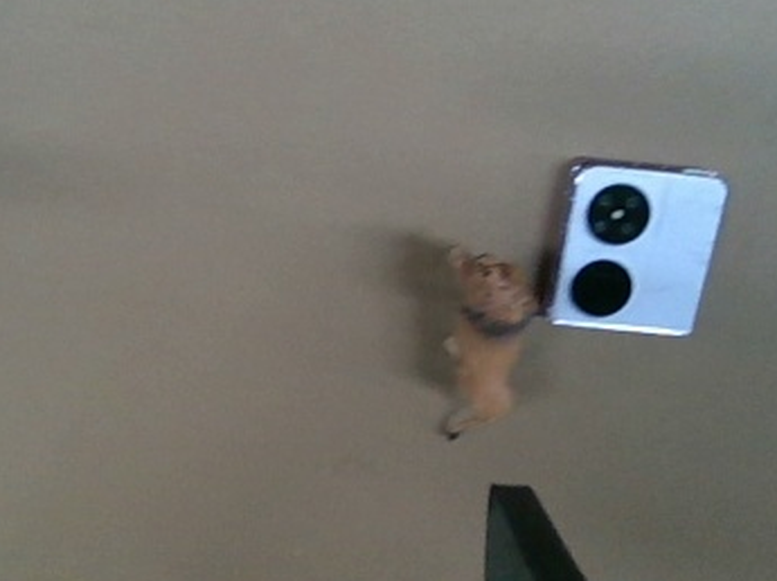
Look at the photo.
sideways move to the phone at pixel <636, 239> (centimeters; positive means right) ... +18.2
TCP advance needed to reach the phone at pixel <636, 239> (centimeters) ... 26.7
